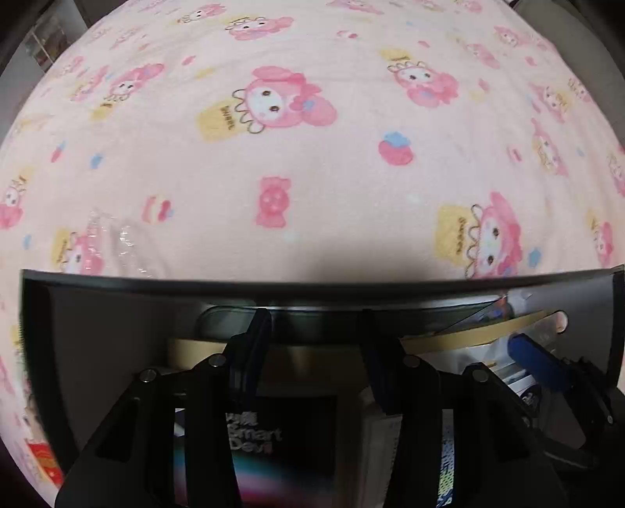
Q: Compare the black Smart Devil package at pixel column 281, row 442 with the pink cartoon bedsheet at pixel column 313, row 156: which one is closer to the camera?
A: The black Smart Devil package
Q: Does the camera see point column 399, row 348 from a shorter distance than point column 221, row 449? (yes/no)
A: No
Q: what is distance of point column 418, row 267 to the camera
A: Approximately 13.7 cm
Q: Range to point column 191, row 257?
A: Approximately 13.1 cm
